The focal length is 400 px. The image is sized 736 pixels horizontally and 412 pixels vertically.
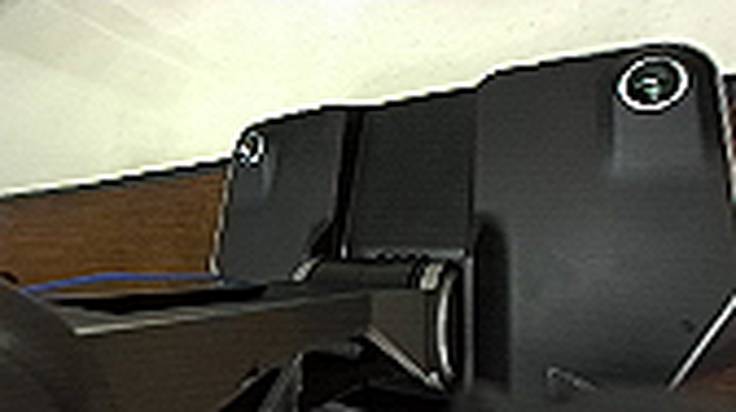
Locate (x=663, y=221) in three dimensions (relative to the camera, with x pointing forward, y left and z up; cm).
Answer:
(37.0, -27.8, -1.5)

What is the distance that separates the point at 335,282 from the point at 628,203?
11.73 inches

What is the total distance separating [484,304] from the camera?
40.8 centimetres

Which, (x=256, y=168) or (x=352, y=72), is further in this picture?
(x=352, y=72)

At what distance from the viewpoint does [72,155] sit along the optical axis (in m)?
1.387

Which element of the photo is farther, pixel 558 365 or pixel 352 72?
pixel 352 72

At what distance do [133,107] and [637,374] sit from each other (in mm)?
1484

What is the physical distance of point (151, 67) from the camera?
1.314 metres

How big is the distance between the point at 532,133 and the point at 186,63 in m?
1.142

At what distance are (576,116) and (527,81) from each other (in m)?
0.068

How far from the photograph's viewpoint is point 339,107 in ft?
1.944

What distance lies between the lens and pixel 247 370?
0.629 ft

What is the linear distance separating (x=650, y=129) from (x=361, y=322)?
0.342m

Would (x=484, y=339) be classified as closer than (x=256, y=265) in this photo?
Yes

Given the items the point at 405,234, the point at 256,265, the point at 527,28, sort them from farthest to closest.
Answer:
the point at 527,28, the point at 256,265, the point at 405,234

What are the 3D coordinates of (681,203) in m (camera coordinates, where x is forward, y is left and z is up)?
(0.367, -0.292, 0.001)

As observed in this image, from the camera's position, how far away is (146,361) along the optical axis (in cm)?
15.5

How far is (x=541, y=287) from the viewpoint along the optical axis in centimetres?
39.6

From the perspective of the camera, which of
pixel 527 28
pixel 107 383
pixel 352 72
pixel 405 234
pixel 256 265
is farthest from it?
pixel 352 72

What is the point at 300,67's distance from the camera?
3.263 ft

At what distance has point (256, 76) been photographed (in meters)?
1.070

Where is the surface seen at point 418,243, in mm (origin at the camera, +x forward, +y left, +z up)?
(497, -64, -47)

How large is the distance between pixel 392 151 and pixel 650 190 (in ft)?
1.019
